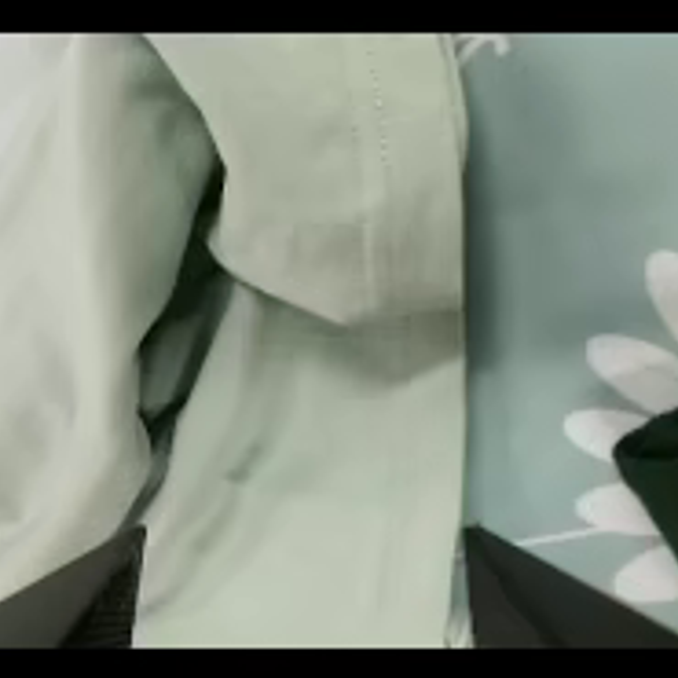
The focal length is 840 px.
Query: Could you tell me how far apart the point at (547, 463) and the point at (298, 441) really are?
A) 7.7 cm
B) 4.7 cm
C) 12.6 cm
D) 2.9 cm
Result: A
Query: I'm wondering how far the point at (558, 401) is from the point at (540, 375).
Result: 0.8 cm.
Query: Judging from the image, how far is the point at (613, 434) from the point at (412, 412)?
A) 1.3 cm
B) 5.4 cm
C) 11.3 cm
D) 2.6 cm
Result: B
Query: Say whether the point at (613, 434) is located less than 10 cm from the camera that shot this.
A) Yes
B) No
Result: B
